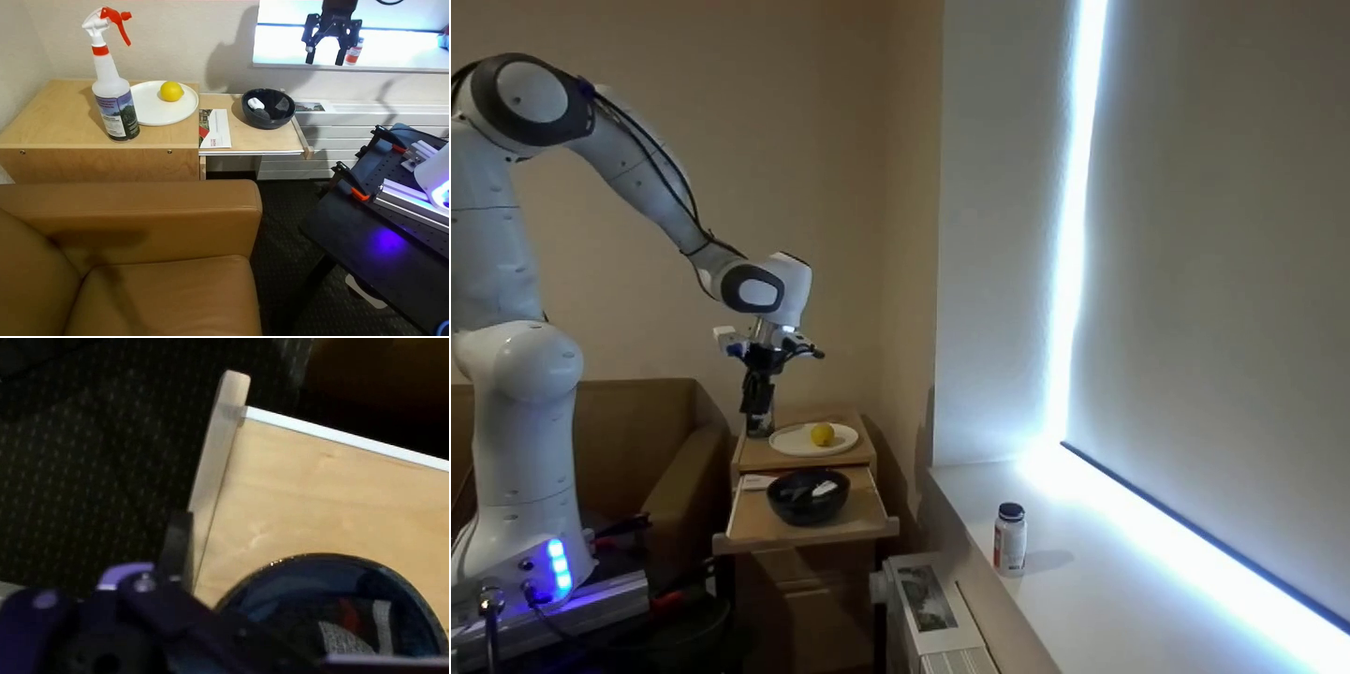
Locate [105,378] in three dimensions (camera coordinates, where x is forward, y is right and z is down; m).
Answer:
(1.075, -0.231, -0.250)

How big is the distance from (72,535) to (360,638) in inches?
31.19

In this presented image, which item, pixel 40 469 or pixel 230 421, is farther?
pixel 40 469

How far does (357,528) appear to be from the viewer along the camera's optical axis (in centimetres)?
42.6

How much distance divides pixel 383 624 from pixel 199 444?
74.0cm

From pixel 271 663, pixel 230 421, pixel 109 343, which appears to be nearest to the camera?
pixel 271 663

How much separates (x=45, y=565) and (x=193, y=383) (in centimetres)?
46.2

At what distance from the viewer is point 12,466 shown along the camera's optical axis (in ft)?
3.542

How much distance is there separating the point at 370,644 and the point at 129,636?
0.350m

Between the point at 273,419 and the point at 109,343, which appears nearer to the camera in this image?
the point at 273,419

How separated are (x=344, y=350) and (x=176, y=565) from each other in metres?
0.722

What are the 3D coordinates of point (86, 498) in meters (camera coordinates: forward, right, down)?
(1.102, -0.271, -0.017)

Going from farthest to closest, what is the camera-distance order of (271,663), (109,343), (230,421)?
(109,343) > (230,421) > (271,663)

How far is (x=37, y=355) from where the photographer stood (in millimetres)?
1006

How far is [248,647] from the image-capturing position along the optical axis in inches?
3.56

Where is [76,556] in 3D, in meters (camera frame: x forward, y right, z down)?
(1.115, -0.291, 0.098)

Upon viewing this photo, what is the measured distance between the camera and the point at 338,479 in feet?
1.371

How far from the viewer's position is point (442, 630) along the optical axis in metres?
0.409

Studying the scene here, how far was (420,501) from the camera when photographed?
0.428 meters

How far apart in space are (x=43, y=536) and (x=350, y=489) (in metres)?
0.821

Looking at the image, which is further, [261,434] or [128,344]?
[128,344]

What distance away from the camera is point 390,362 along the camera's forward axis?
24.43 inches

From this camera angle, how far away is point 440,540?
43.4cm
